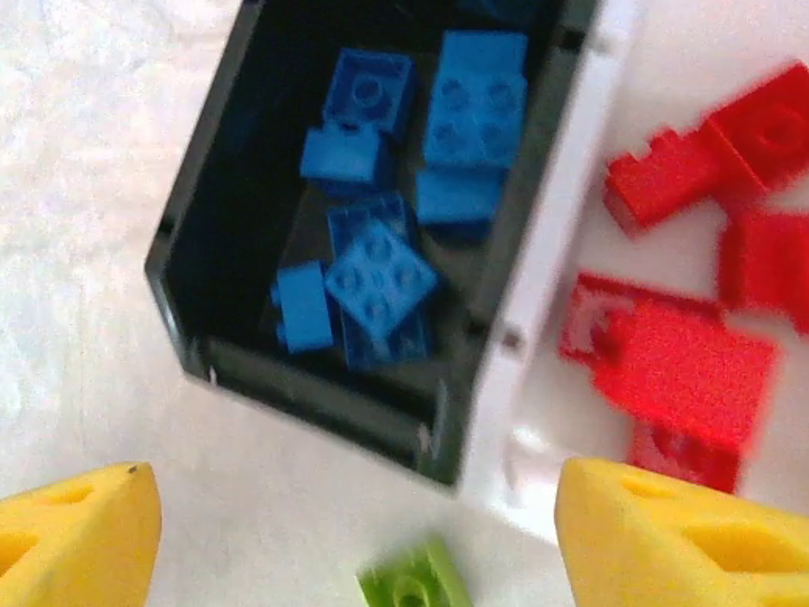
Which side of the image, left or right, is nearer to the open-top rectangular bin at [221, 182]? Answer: Left.
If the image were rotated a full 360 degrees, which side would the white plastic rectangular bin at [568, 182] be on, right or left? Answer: Right.
